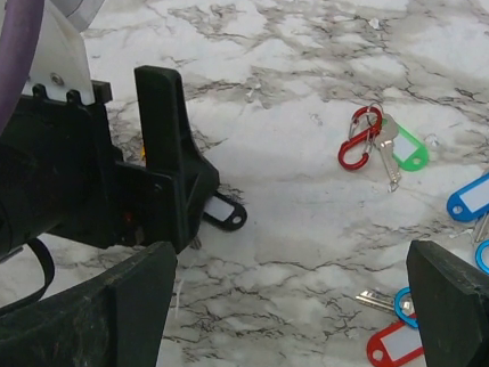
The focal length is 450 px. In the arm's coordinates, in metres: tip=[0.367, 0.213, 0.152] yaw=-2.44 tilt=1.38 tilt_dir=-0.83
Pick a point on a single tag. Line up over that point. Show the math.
Single tag: pixel (397, 347)
Spot straight below the gripper: (333, 332)
Offset right in the image ≈ 0.037 m
Offset up in the image ≈ -0.010 m
Image right, in the arm's axes = (cos(yaw), sin(yaw)) = (cos(-2.44), sin(-2.44)) = (-0.764, -0.645)
Image up, in the arm's axes = (-sin(yaw), cos(yaw)) = (0.645, -0.764)
Move = offset right × image right + offset up × image up = 0.037 × (-0.764, -0.645) + (-0.010) × (0.645, -0.764) = (-0.035, -0.016) m
Goal = tip + move = (0.367, 0.213) + (-0.035, -0.016) = (0.332, 0.197) m
Distance to move = √((-0.035)² + (-0.016)²) = 0.038 m
Lined up before moving (within 0.02 m)? 0.038 ≥ 0.02, so no
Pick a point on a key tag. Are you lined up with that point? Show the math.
Key tag: pixel (405, 153)
Spot straight below the gripper: (333, 332)
Offset right in the image ≈ 0.055 m
Offset up in the image ≈ 0.117 m
Image right, in the arm's axes = (cos(yaw), sin(yaw)) = (cos(-2.44), sin(-2.44)) = (-0.764, -0.645)
Image up, in the arm's axes = (-sin(yaw), cos(yaw)) = (0.645, -0.764)
Move = offset right × image right + offset up × image up = 0.055 × (-0.764, -0.645) + 0.117 × (0.645, -0.764) = (0.033, -0.125) m
Goal = tip + move = (0.367, 0.213) + (0.033, -0.125) = (0.400, 0.088) m
Distance to move = √(0.033² + (-0.125)²) = 0.129 m
Lined up (within 0.02 m)? 0.129 ≥ 0.02, so no
